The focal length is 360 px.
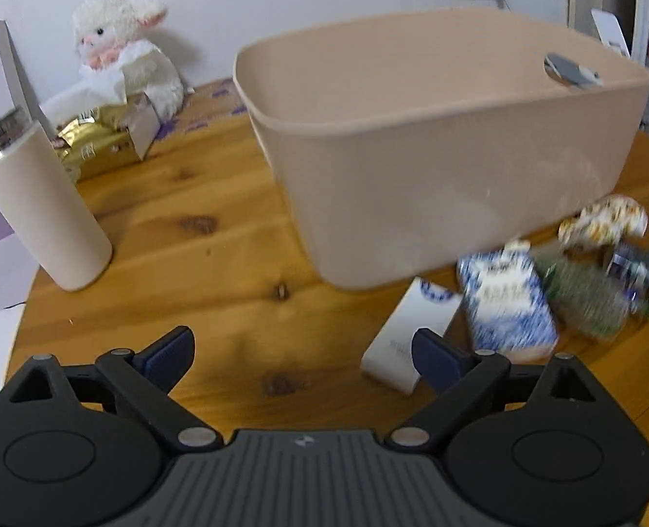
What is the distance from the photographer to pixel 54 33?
0.386 metres

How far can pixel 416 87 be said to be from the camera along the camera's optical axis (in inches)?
12.53

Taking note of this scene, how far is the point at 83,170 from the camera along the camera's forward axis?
37.9 centimetres

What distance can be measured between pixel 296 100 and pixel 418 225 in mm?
189

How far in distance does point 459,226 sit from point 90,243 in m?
0.270

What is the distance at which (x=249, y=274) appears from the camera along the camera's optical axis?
0.244m

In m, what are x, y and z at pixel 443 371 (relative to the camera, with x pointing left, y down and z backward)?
(-0.040, 0.036, -0.113)

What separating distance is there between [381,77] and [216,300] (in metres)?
0.245

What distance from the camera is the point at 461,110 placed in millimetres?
125

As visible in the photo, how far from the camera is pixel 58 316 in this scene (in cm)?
24.0

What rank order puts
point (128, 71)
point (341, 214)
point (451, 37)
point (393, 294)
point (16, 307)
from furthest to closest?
point (16, 307)
point (128, 71)
point (451, 37)
point (393, 294)
point (341, 214)

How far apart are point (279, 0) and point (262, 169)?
380mm

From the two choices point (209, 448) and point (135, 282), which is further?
point (135, 282)

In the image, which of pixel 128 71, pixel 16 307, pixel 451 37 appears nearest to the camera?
pixel 451 37

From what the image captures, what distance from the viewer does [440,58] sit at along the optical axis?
30.2 cm

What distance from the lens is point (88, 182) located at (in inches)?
15.12

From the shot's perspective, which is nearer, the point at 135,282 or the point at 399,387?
the point at 399,387

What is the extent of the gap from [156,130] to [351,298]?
1.249 ft

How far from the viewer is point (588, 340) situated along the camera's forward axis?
170mm

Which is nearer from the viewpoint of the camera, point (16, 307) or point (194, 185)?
point (194, 185)

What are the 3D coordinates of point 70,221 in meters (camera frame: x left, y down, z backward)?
(0.194, -0.030, -0.228)

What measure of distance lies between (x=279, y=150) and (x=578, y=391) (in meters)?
0.136

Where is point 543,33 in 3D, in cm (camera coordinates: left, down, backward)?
(-21.8, -21.8, -25.2)
